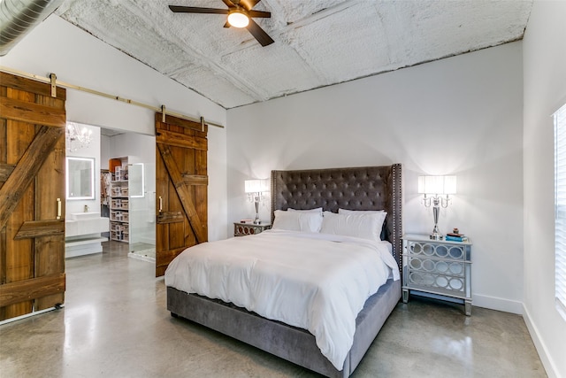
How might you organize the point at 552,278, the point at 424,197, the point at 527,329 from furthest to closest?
the point at 424,197
the point at 527,329
the point at 552,278

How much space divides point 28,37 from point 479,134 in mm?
5584

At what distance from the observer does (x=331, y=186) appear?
14.0 ft

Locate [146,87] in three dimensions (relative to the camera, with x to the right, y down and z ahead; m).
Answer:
(-2.24, -1.67, 4.40)

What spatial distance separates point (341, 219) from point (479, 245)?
1.72 metres

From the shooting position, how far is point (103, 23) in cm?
352

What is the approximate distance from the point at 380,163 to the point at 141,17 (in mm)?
3730

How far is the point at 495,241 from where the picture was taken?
129 inches

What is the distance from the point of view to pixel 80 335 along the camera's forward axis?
2711 millimetres

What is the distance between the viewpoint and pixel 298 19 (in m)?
3.13

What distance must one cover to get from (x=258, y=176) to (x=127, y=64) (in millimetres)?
2827

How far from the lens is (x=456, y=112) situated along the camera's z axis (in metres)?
3.47

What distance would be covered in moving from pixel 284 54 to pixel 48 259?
4037 millimetres

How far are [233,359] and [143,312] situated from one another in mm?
1535

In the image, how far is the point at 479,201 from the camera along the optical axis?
337 cm

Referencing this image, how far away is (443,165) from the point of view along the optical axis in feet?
11.7

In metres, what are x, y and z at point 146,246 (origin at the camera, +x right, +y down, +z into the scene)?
(-3.39, 1.43, 6.66)

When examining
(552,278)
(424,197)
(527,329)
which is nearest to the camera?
(552,278)

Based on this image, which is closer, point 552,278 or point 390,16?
point 552,278

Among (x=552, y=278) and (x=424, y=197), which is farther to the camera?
(x=424, y=197)

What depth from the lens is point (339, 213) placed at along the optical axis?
4.03m

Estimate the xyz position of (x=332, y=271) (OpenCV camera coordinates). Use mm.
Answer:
(408, 672, 2191)

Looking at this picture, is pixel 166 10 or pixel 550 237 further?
pixel 166 10
